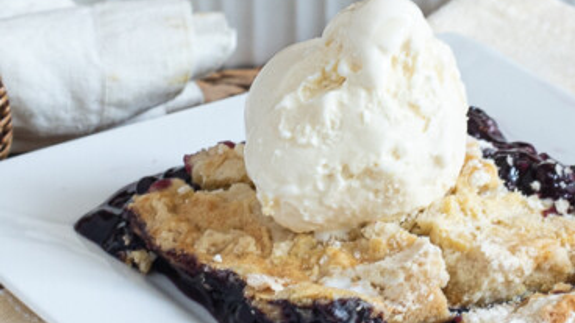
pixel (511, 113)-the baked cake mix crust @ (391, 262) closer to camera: the baked cake mix crust @ (391, 262)
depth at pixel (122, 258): 47.0 centimeters
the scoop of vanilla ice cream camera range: 44.6 centimeters
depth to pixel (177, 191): 47.9 centimeters
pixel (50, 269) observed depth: 45.7 centimeters
